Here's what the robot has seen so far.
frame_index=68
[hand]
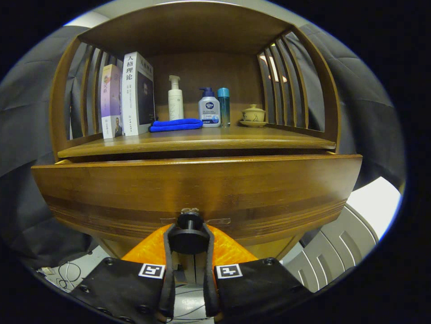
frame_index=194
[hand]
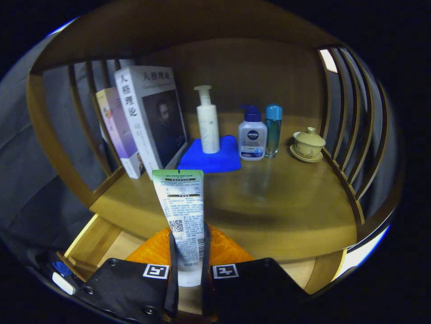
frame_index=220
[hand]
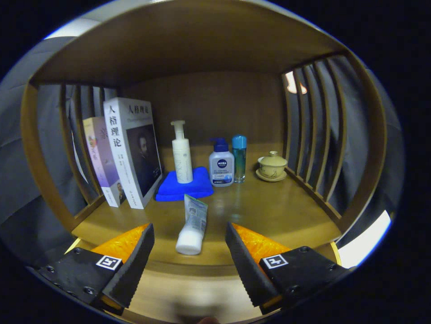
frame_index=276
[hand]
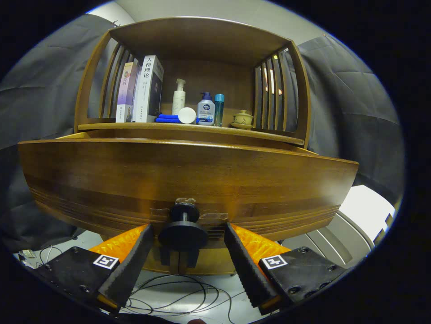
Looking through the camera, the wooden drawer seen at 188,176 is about 4.6 inches away.
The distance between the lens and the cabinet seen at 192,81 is 21.4 inches.
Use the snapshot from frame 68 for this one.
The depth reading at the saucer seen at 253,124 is 16.6 inches.
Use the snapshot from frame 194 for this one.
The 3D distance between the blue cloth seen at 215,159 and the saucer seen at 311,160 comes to 9.0 inches.
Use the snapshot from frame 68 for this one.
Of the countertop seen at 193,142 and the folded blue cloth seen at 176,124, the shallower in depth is the countertop.
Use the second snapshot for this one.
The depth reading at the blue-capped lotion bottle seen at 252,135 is 11.6 inches.
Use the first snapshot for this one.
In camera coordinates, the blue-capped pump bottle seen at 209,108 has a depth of 15.3 inches.
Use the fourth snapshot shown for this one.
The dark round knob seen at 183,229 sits 3.9 inches from the camera.
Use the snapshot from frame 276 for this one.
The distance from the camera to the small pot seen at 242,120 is 20.0 inches.
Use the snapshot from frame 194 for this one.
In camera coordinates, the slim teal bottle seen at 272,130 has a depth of 11.8 inches.
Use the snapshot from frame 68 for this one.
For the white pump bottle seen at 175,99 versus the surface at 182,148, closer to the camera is the surface at 182,148.
